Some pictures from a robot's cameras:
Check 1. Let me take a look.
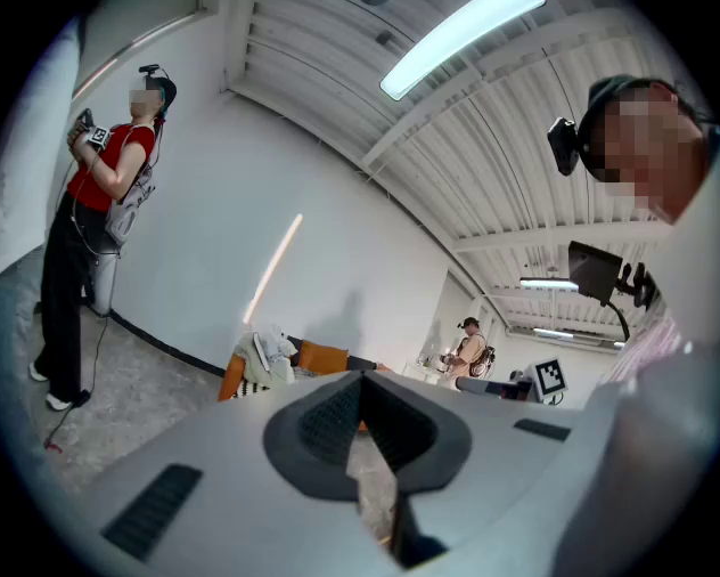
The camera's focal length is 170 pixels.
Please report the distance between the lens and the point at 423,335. Depth: 2.45 metres.
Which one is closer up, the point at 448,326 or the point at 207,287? It's the point at 207,287.
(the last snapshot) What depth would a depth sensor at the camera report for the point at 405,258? 2.20 metres or so.
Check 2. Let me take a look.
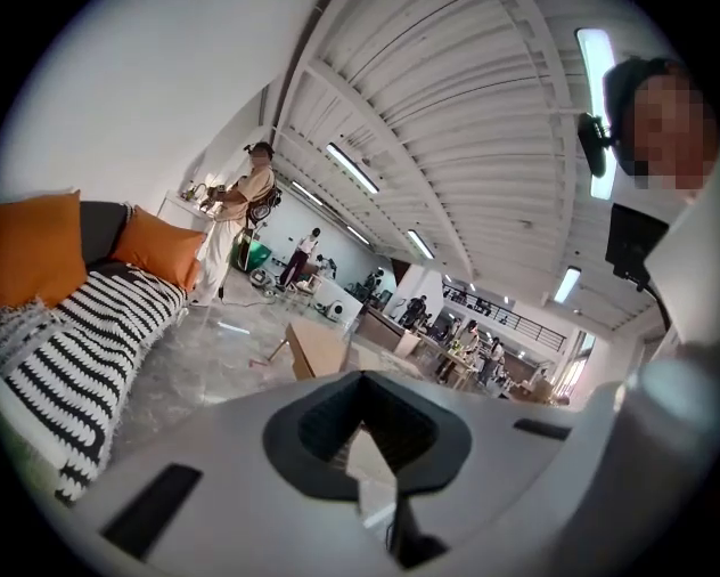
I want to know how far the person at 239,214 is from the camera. Estimated at 1.19 metres.
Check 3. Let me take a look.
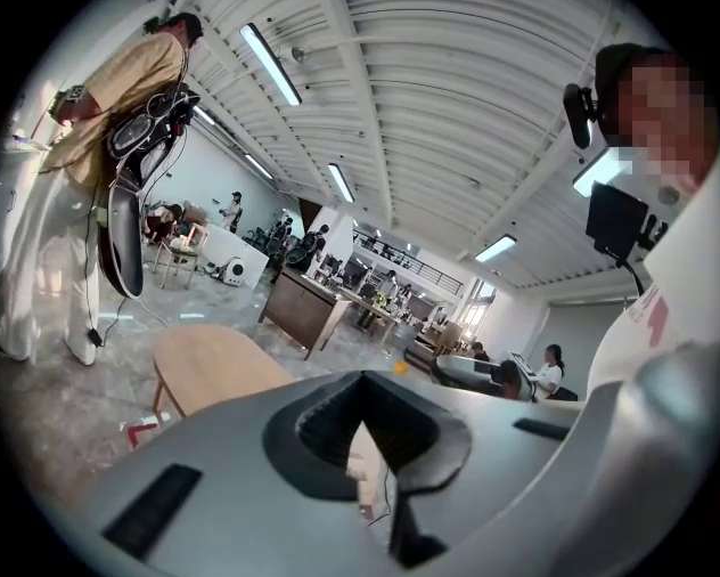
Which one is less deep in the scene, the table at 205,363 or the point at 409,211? Pretty sure it's the table at 205,363.
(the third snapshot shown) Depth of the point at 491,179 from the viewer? It's 1.51 metres away.
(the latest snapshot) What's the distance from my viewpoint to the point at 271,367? Roughly 0.68 metres from the viewpoint.
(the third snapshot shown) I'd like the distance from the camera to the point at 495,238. That's 2.41 metres.
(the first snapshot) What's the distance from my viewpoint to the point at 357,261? 1.86 metres.
